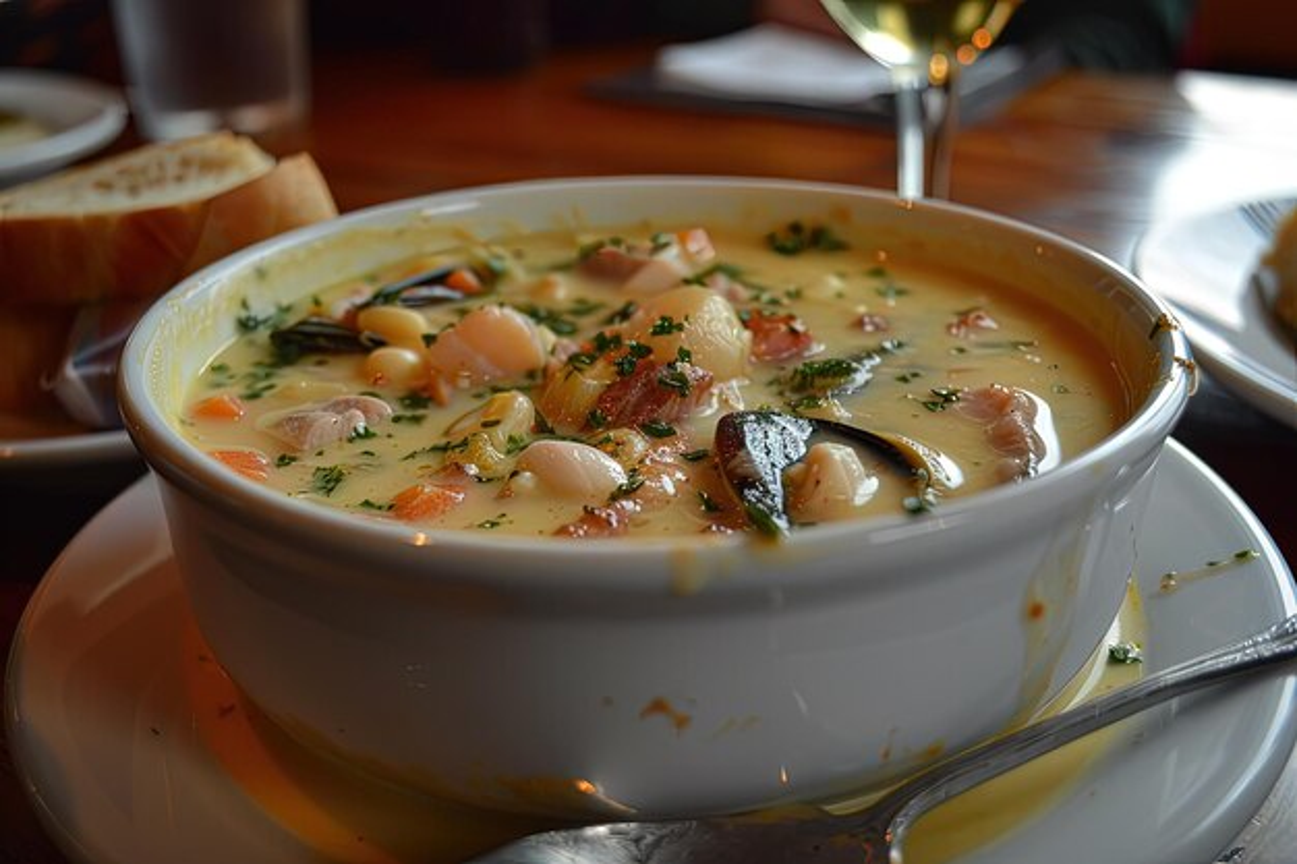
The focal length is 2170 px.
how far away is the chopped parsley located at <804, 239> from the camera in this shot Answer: 16.4 in
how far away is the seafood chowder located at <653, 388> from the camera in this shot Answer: 13.5 in
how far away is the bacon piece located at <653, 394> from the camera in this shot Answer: 13.4 in
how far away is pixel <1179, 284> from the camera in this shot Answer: 17.5 in
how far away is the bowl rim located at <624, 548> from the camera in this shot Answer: 10.3 in
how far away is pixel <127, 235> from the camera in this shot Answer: 17.2 in
